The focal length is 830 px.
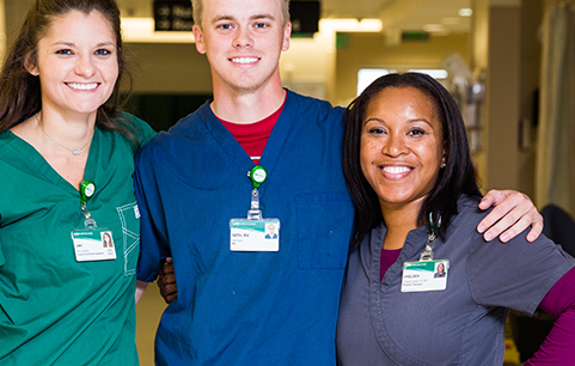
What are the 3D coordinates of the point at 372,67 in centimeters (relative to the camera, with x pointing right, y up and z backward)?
(138, 188, -1366)

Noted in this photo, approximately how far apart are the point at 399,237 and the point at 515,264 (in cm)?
24

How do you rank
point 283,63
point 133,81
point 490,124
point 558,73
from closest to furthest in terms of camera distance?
point 133,81
point 558,73
point 490,124
point 283,63

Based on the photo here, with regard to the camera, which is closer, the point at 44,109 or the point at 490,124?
the point at 44,109

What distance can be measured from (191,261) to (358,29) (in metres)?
13.0

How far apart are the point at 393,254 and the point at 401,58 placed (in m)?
12.4

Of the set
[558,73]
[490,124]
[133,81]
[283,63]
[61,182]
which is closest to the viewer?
[61,182]

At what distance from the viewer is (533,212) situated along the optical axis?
1537 millimetres

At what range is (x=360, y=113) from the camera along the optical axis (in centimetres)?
168

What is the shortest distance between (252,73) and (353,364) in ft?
1.95

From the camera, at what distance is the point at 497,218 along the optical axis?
1523mm

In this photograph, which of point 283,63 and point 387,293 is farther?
point 283,63

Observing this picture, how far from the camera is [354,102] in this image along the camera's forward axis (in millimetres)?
1719

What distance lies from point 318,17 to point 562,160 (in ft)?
17.2

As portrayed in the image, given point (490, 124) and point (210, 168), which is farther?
point (490, 124)

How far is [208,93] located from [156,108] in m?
1.02

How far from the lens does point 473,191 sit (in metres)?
1.64

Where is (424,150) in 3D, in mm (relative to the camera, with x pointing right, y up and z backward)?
(261, 62, -1589)

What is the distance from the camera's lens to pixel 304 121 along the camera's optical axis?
1.71 meters

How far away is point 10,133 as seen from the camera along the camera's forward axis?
159cm

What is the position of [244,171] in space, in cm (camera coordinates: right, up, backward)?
(-9, 2, -164)

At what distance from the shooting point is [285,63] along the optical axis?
15.5m

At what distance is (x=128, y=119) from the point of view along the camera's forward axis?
1.81 m
